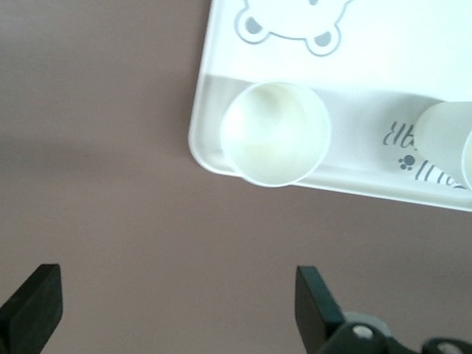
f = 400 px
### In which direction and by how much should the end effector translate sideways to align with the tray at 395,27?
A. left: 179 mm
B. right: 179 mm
B.

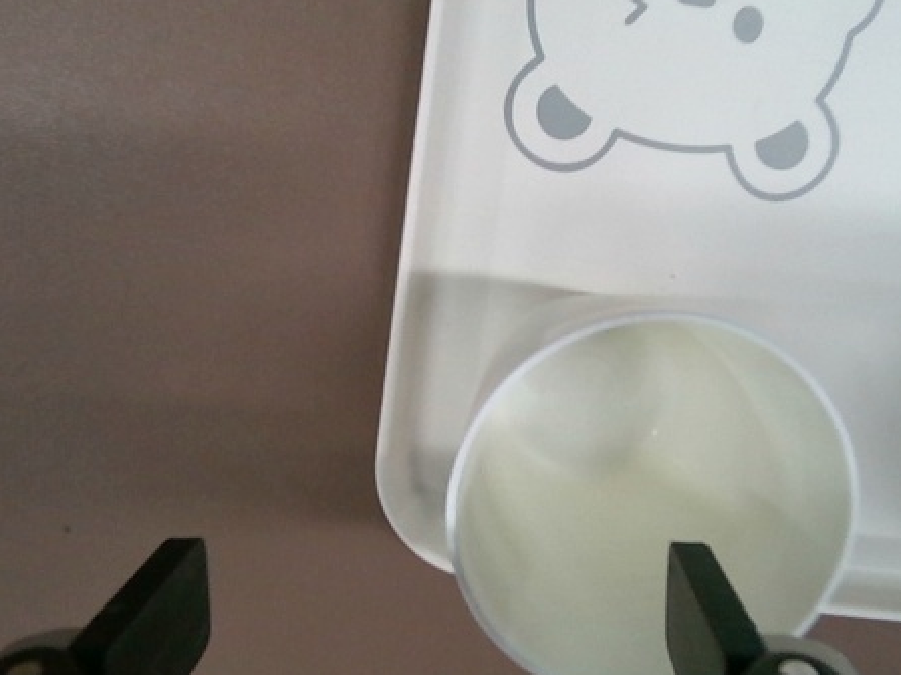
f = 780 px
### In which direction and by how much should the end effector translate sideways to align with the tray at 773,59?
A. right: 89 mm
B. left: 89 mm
A.

